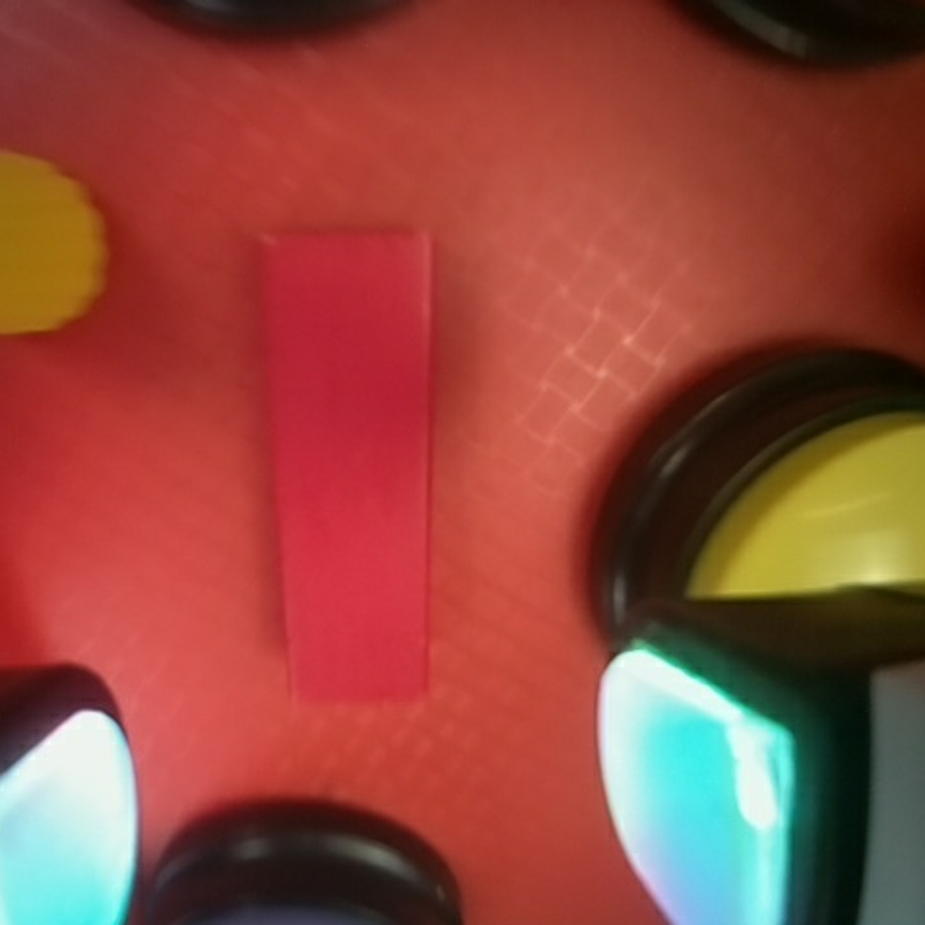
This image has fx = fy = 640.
Prompt: Give your best guess for how wide the block is. I need it in cm.
Response: 2.7 centimeters.

Prompt: So how far away from us is the block in this picture, in cm?
Response: 11.2 centimeters.

Prompt: How much does the block measure along its longest side, in cm?
Response: 8.8 centimeters.

